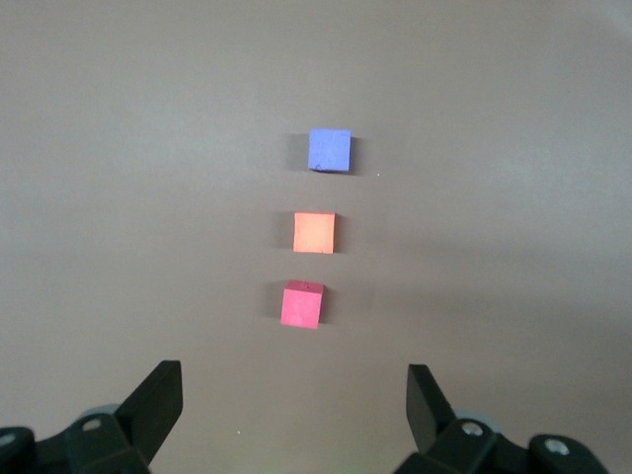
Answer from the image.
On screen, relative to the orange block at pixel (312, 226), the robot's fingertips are lower.
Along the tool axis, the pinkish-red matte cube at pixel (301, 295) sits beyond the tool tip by 44 cm.
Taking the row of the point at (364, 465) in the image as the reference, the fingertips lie above it.
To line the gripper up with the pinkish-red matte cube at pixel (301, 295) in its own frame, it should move 2 cm to the left and 6 cm down.
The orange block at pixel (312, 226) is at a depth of 59 cm.
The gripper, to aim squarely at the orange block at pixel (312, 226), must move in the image up.
